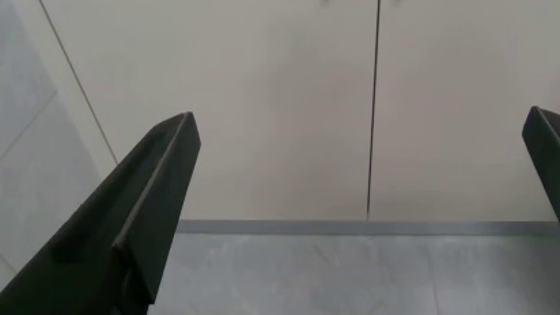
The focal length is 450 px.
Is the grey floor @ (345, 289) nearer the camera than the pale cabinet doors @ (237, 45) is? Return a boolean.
False
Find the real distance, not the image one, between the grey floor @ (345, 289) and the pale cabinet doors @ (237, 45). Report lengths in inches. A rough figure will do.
Around 20 inches.
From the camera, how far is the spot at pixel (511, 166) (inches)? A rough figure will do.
Around 27 inches.
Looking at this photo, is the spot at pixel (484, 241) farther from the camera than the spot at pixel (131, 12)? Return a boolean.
True
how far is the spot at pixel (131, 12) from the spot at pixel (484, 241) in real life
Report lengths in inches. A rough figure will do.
Around 30 inches.
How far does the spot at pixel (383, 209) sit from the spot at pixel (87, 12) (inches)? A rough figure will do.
Around 22 inches.
